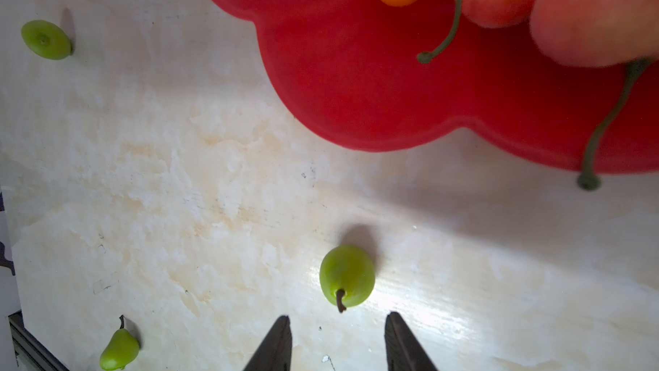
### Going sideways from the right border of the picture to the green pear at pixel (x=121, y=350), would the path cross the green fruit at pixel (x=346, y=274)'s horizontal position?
yes

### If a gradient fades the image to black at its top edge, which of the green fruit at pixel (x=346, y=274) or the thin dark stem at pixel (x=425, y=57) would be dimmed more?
the thin dark stem

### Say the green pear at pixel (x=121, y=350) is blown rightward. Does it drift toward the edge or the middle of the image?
the middle

